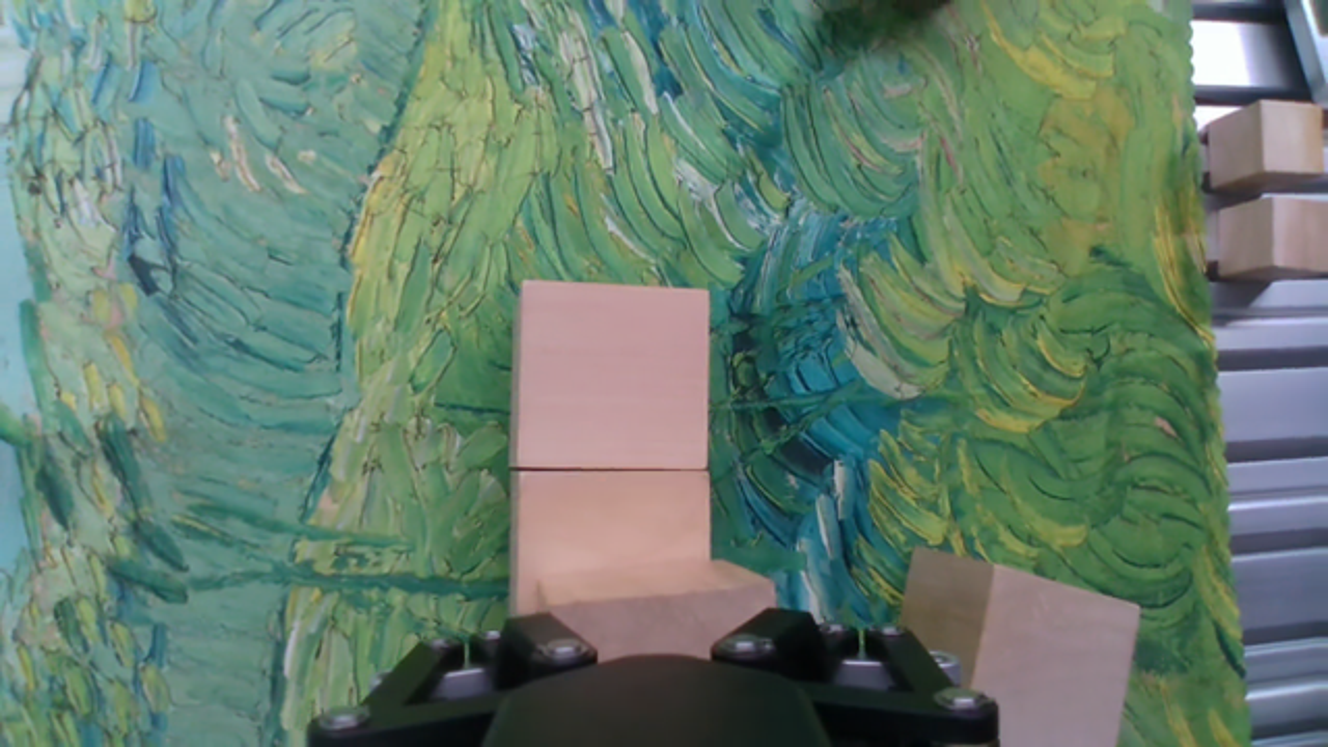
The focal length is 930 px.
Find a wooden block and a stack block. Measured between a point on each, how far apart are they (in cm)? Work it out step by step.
Wooden block: pixel (596, 519), depth ≈ 28.9 cm
Stack block: pixel (615, 569), depth ≈ 28.8 cm
Difference in the image plane ≈ 1.6 cm
Depth difference = 28.9 − 28.8 = 0.1 cm
Total distance = √(difference in the image plane² + depth difference²) = √(1.6² + 0.1²) = 1.6 cm
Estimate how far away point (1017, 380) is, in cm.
38.5
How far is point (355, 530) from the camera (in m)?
0.326
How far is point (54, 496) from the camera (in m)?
0.307
